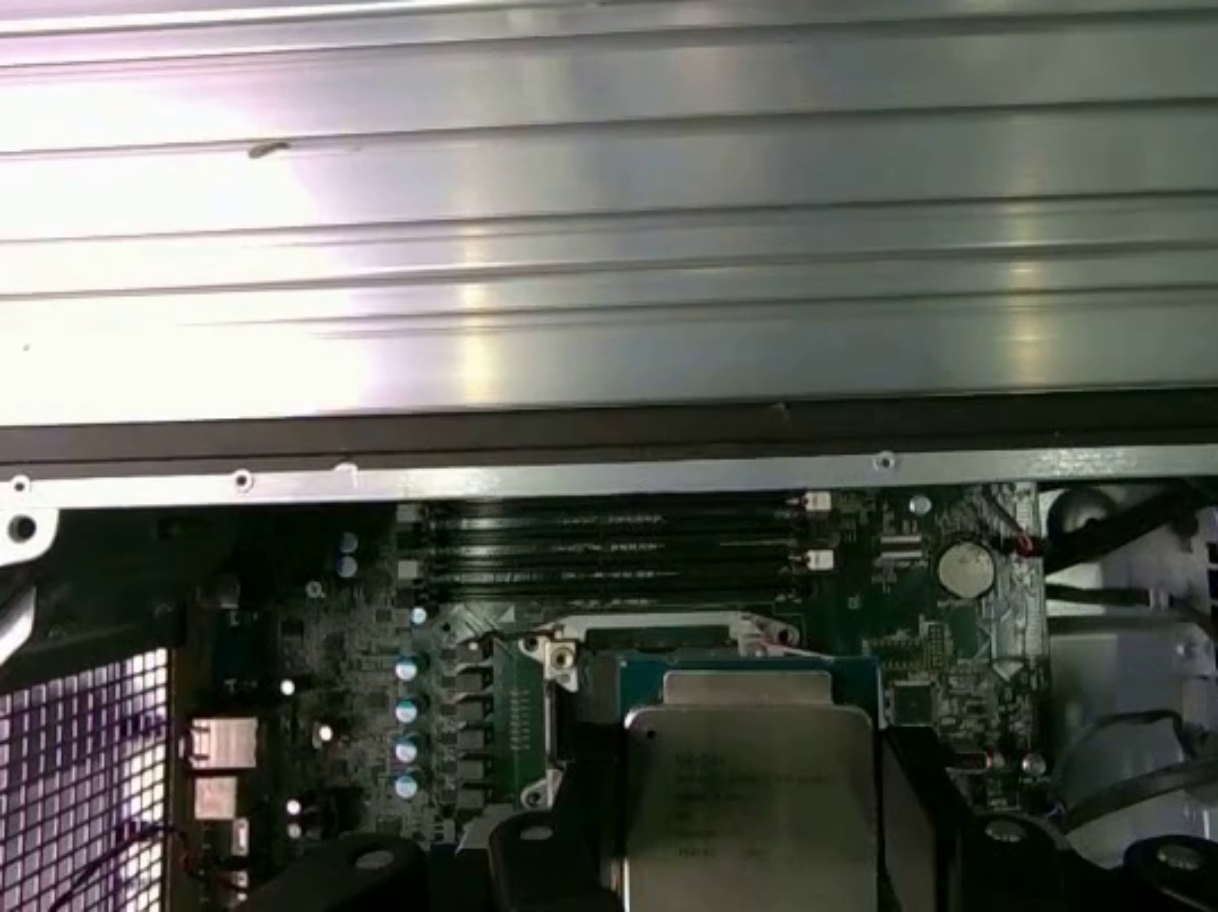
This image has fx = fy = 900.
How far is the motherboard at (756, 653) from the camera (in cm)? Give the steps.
True size ≈ 29.0 cm
Opposite edges: (260, 689), (1043, 633)
Size in the image = √((1043 − 260)² + (689 − 633)²) = 785 px
Distance from the camera = focal length × true size ÷ size in the image = 900 × 29.0 ÷ 785 = 33.2 cm
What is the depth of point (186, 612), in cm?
30.8
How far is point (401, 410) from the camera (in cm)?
37.5
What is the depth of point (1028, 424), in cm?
18.8
